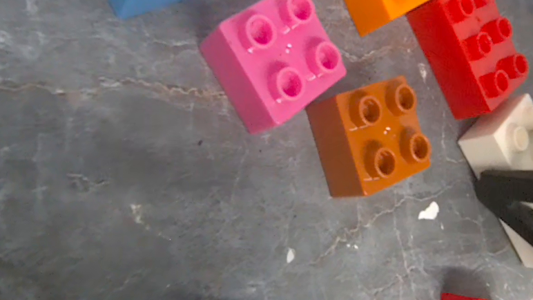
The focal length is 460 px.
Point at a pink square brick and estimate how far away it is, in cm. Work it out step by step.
Location: (273, 57)
Edge pixels: (224, 89), (324, 29)
Apparent span = sqrt((324 - 224)^2 + (89 - 29)^2) = 117 px
Actual span: about 3.6 cm
Depth = focal length * actual span / apparent span = 460 * 3.6 / 117 = 14.2 cm
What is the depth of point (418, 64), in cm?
19.4
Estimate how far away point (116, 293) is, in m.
0.12
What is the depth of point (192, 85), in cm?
14.1
